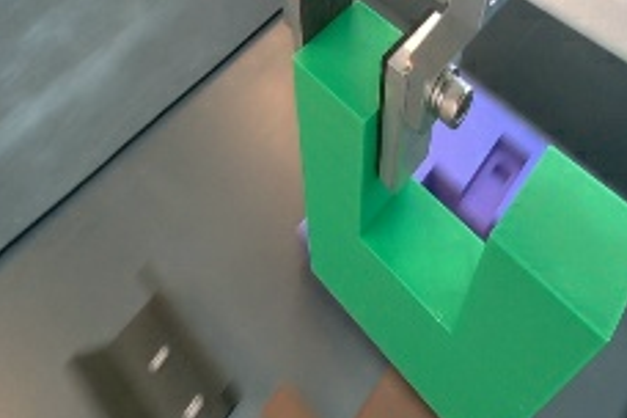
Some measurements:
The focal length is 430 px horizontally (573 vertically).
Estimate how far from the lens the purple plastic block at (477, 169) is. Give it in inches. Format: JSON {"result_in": 17.1}
